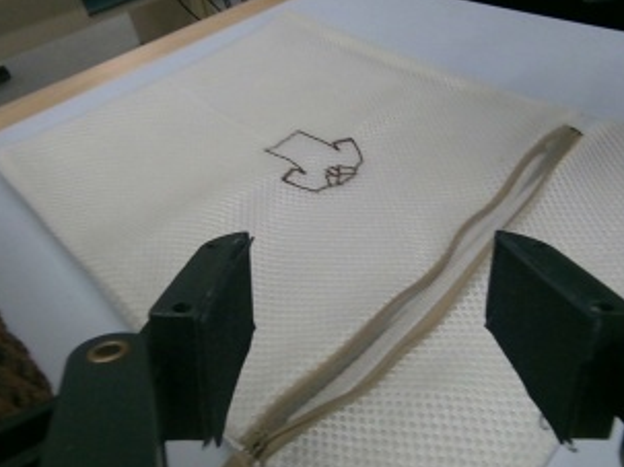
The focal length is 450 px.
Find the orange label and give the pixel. Orange label not found
